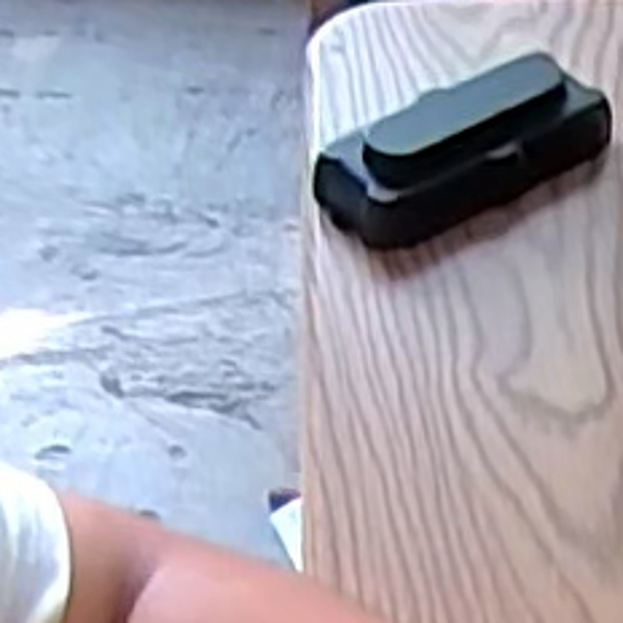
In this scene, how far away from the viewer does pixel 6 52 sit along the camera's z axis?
2018 mm

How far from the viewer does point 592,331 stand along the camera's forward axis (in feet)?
1.613

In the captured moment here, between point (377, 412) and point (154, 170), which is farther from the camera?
point (154, 170)

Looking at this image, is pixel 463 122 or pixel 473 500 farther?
pixel 463 122

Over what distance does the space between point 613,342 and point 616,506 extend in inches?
2.68

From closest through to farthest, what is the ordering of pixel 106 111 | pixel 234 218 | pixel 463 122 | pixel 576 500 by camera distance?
pixel 576 500 < pixel 463 122 < pixel 234 218 < pixel 106 111

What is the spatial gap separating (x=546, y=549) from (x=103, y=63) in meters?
1.639

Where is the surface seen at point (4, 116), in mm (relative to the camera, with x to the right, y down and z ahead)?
(-387, -244, 1911)

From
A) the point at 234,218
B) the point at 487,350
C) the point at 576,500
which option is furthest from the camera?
the point at 234,218

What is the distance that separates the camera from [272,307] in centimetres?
160.6

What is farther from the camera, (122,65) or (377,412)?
(122,65)

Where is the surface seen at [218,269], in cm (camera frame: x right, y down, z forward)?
(-10.1, -4.5, 163.9)

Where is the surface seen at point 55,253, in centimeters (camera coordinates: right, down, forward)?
(-29.1, -6.5, 171.4)

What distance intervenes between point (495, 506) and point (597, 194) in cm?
15.4

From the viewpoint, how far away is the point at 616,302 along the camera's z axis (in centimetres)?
50.3

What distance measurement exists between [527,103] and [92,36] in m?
1.561

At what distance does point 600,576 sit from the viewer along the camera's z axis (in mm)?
423

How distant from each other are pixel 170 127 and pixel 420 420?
4.714 ft

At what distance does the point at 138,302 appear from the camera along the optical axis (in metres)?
1.629

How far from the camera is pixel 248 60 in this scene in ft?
6.390

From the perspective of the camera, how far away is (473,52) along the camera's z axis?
617mm

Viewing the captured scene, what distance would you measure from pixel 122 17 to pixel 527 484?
5.495 feet

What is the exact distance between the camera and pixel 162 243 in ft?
5.584
